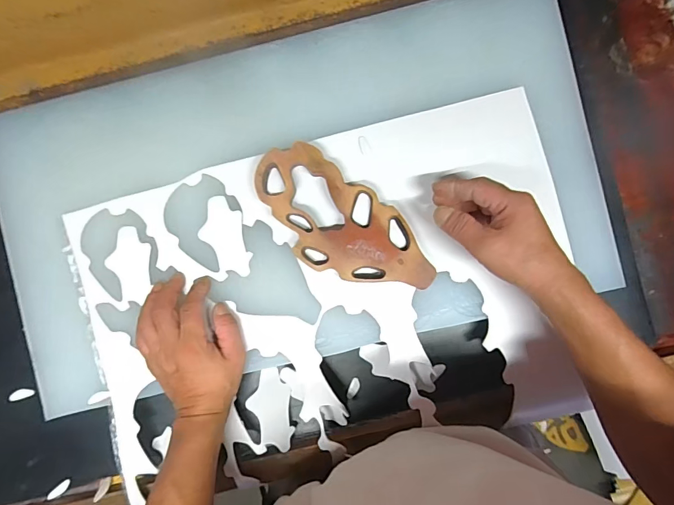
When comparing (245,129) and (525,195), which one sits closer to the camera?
(525,195)

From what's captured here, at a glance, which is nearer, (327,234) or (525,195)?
(525,195)

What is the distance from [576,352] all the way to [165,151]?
0.486 meters

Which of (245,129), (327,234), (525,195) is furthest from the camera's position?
(245,129)

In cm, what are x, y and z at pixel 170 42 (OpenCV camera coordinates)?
(-17.2, -21.6, 41.4)

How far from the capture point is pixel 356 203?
18.17 inches

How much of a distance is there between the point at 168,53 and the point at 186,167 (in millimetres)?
127

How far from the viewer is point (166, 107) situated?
465 mm

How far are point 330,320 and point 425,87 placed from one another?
0.311 meters

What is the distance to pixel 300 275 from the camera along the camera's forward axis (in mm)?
474

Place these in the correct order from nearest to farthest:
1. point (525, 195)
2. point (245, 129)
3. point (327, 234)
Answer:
point (525, 195)
point (327, 234)
point (245, 129)

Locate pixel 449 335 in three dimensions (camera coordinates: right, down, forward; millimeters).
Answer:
(142, 105, 509)

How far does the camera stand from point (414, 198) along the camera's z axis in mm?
475

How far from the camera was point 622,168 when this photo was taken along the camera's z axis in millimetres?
500

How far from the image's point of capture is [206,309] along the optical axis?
0.471 meters

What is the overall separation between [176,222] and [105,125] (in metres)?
0.133

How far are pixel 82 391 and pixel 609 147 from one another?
0.703 metres

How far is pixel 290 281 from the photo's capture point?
18.68 inches

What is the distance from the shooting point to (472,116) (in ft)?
1.550

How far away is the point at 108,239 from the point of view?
18.65 inches

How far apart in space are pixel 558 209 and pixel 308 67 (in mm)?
341

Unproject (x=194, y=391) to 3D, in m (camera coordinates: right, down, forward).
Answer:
(-0.150, 0.147, 0.424)
